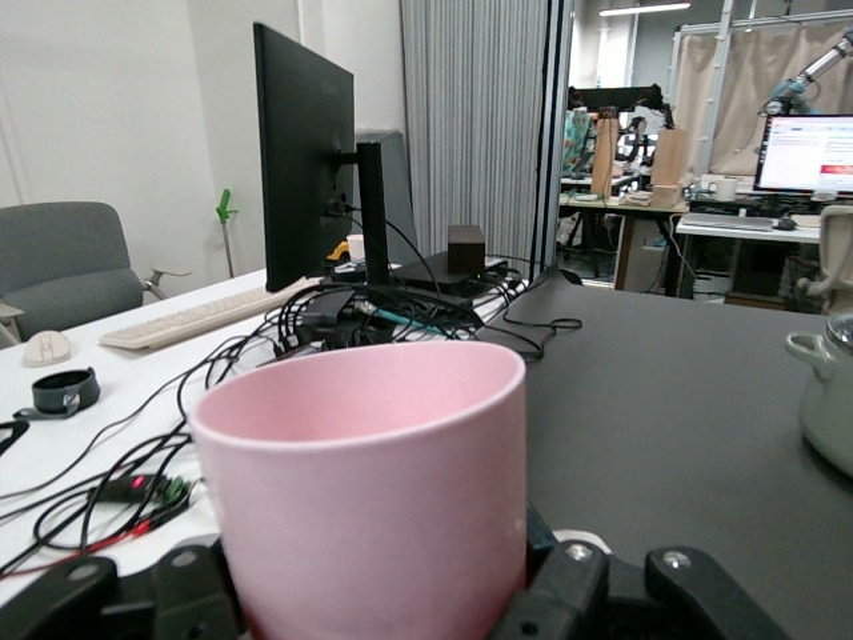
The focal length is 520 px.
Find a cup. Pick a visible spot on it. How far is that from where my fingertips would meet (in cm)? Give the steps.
Where the fingertips would meet: pixel (398, 520), depth ≈ 16.4 cm
Cup: pixel (363, 467), depth ≈ 8.3 cm
Ahead = object depth - fingertip depth = 8.3 - 16.4 = -8.1 cm
Right of the fingertips ≈ -0.1 cm
Down from the fingertips ≈ -3.9 cm
Distance = sqrt(ahead^2 + right^2 + down^2) = sqrt((-8.1)^2 + (-0.1)^2 + (-3.9)^2) = 9.0 cm
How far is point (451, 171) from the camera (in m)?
2.488
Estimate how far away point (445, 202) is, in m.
2.558
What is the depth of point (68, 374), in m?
0.727
